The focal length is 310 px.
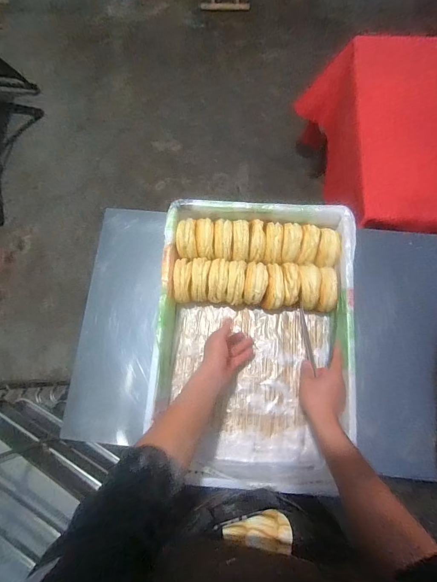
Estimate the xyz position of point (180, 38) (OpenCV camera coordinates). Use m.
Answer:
(-0.250, -1.668, 2.132)

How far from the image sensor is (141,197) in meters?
1.855

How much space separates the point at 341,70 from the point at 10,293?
6.195 ft

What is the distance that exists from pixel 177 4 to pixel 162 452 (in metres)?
2.730

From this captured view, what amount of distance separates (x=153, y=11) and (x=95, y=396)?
2.548 metres

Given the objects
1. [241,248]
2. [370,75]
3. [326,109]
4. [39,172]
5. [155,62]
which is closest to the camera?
[241,248]

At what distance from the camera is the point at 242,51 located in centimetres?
208.8

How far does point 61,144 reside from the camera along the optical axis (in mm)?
1933

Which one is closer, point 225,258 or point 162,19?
point 225,258

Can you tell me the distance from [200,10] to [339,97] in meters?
1.618

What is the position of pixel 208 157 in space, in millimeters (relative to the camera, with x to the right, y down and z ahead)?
(-58, -796, 1893)

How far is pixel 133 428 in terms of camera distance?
0.715 metres

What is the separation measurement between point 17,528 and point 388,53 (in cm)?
180.4

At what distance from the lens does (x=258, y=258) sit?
0.737 metres

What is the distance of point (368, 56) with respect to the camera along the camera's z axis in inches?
43.11

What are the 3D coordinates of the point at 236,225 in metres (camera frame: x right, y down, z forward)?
(0.042, -0.151, 0.724)

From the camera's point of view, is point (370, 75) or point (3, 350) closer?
point (370, 75)

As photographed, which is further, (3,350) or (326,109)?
(3,350)

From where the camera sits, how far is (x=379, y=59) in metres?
1.094

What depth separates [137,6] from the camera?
7.265 ft

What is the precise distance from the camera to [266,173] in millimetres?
1852

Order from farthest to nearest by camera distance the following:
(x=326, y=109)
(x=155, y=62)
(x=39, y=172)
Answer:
(x=155, y=62)
(x=39, y=172)
(x=326, y=109)

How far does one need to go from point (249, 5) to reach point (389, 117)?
5.791 ft
